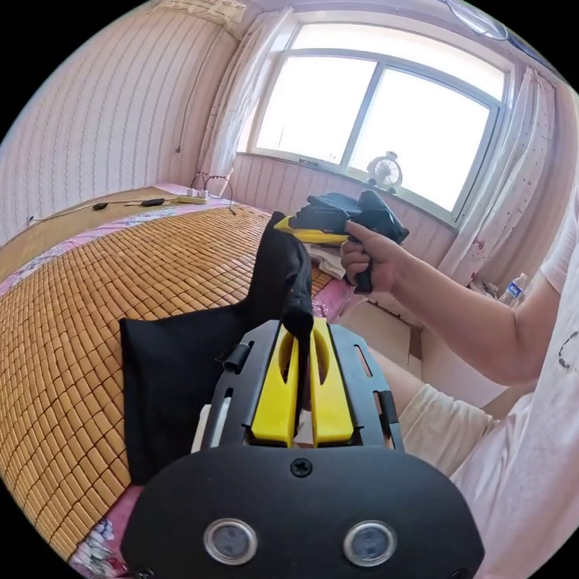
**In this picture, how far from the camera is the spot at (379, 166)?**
~133 centimetres.

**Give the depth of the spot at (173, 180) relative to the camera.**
~187 centimetres.

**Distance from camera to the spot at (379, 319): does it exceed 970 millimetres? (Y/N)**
Y.

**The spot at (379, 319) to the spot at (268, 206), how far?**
~159 centimetres.

